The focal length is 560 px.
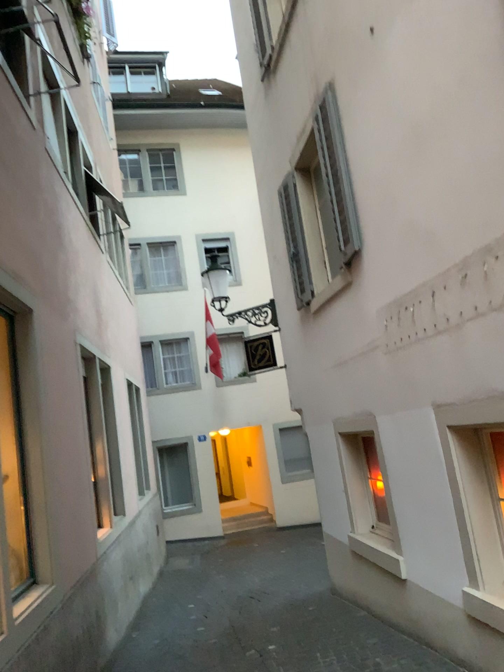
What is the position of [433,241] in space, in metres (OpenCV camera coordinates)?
(1.15, -0.55, 3.52)

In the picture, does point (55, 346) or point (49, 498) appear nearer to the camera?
point (49, 498)

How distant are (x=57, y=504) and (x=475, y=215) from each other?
357 cm

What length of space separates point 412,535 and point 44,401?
305 centimetres

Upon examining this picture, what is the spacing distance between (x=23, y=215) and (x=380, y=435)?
346 centimetres

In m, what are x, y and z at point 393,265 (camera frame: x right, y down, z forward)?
(1.05, -0.47, 4.12)

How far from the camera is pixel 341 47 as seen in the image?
4746 millimetres

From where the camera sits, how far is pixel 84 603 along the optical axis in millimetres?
4531

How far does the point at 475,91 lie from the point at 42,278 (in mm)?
3544

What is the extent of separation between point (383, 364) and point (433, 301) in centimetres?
101

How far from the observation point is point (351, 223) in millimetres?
4789

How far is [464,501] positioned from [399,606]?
168 cm

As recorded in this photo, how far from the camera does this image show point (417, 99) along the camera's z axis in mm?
3508

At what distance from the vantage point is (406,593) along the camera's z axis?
4.54 metres

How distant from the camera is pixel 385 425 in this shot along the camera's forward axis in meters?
4.62

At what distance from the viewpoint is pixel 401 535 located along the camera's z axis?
455 centimetres

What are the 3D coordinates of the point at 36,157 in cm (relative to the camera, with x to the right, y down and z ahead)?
(-188, -151, 493)

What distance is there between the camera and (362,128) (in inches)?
174

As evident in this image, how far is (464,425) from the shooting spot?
11.5 ft
